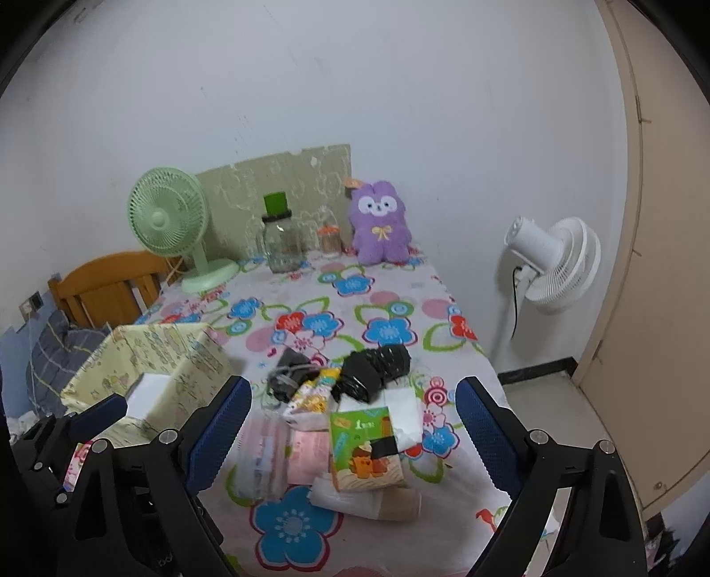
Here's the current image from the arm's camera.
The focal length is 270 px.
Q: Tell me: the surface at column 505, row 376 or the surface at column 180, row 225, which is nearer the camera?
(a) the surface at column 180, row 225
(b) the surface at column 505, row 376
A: a
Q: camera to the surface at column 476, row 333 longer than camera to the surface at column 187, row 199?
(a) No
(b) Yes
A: b
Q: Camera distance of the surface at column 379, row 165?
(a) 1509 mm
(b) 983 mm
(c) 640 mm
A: c
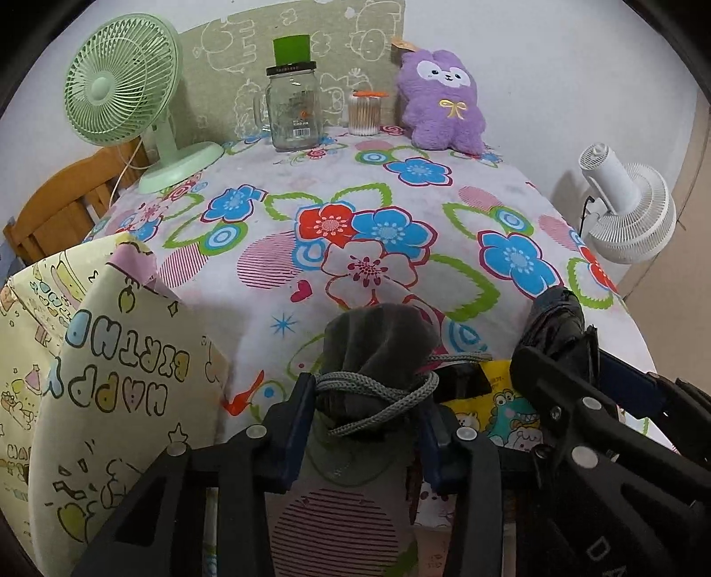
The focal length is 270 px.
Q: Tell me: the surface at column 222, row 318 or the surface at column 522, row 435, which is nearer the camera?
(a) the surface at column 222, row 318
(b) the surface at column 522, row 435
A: b
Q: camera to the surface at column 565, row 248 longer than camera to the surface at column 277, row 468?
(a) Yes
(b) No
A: a
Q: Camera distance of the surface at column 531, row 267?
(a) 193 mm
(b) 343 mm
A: a
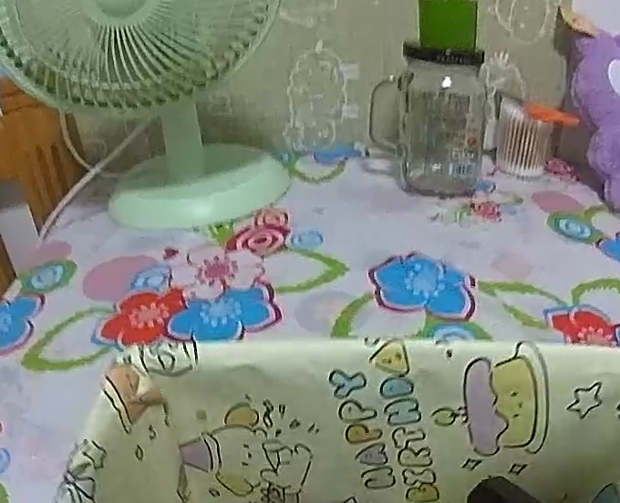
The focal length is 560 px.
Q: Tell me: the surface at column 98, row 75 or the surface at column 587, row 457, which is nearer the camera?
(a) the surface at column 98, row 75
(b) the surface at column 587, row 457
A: b
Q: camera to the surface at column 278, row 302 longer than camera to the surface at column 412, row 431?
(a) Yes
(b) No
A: a
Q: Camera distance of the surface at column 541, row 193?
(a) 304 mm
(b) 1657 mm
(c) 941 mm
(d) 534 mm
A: d
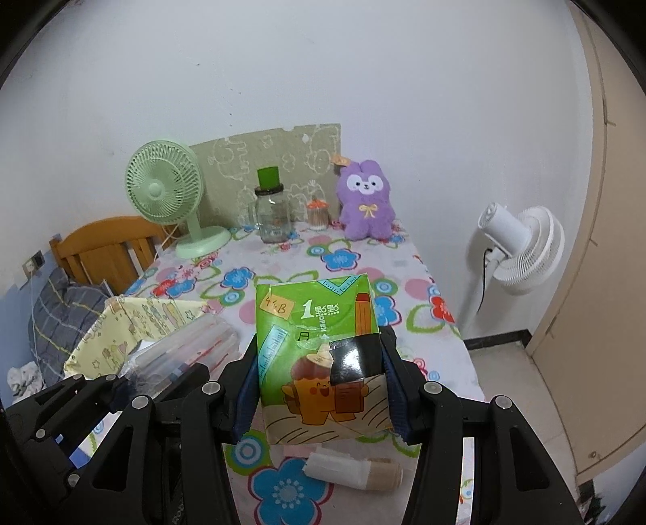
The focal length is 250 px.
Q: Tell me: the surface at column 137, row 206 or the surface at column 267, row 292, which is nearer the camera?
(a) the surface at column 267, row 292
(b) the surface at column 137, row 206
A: a
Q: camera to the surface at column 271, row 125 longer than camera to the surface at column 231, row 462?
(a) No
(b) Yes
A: b
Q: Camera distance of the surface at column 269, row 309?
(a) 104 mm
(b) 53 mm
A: a
